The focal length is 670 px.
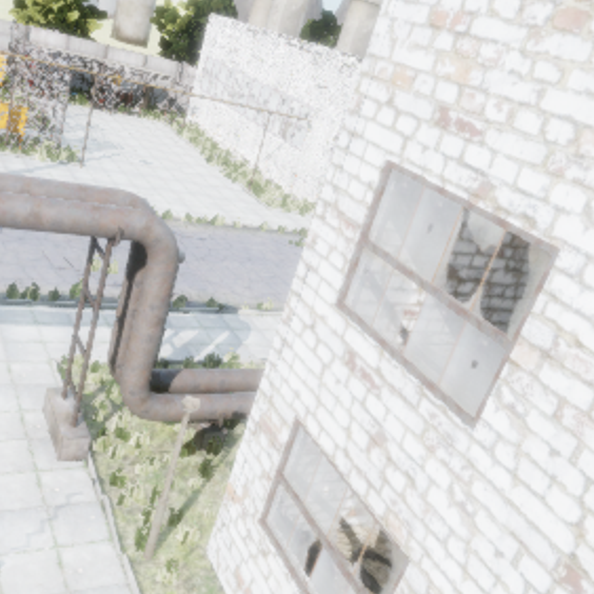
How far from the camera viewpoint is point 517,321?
13024 millimetres

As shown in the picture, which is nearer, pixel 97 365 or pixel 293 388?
pixel 293 388

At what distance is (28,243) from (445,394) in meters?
18.6

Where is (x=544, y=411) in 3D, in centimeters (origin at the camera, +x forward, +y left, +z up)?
(656, -235, -110)

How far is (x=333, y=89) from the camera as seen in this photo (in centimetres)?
3609

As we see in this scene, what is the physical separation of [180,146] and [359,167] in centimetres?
3609

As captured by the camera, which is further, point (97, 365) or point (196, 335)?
point (196, 335)

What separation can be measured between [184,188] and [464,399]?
86.7 feet

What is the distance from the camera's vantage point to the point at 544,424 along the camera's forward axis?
6558mm

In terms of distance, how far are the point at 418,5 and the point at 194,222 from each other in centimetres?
2225

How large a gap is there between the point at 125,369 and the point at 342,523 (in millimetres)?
5318

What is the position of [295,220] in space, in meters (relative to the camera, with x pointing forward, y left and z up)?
(35.27, 0.14, 3.99)

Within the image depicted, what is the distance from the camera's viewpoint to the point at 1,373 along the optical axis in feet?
50.5

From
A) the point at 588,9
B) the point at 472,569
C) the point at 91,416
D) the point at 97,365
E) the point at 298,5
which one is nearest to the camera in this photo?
the point at 588,9

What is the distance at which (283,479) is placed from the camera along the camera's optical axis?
1037 centimetres

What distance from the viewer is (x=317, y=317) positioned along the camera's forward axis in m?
9.77

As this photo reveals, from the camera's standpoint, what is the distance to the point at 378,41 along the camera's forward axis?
352 inches

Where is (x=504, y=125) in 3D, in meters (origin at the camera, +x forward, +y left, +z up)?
(7.15, -2.13, 1.78)

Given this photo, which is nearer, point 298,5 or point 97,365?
point 97,365

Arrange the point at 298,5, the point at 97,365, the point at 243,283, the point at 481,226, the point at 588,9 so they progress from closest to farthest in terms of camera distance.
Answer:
the point at 588,9, the point at 481,226, the point at 97,365, the point at 243,283, the point at 298,5

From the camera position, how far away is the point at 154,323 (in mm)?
12907

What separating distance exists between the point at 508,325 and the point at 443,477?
6.04 m

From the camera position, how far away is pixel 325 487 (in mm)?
12640
